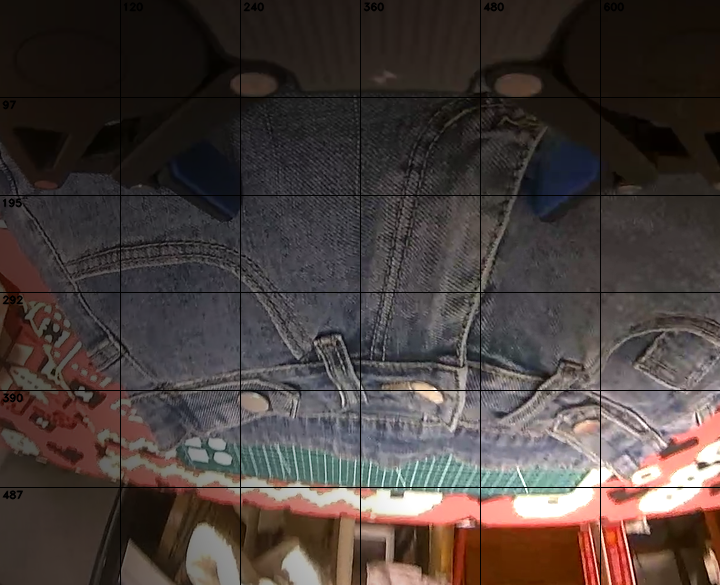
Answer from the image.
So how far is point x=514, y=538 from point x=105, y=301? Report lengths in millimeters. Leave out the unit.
1557
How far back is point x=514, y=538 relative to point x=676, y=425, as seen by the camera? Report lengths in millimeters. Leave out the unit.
1102
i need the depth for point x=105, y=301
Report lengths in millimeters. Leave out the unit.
192
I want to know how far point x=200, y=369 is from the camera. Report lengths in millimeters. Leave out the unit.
212
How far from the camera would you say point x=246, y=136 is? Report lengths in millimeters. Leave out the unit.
140
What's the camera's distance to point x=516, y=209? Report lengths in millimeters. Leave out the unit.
148
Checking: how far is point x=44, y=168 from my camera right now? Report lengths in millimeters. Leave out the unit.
71
